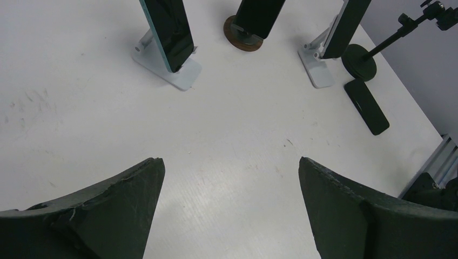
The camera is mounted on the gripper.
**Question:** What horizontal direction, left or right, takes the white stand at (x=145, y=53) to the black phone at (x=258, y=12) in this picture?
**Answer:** Right

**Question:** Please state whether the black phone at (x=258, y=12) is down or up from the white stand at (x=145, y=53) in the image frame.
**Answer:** Up

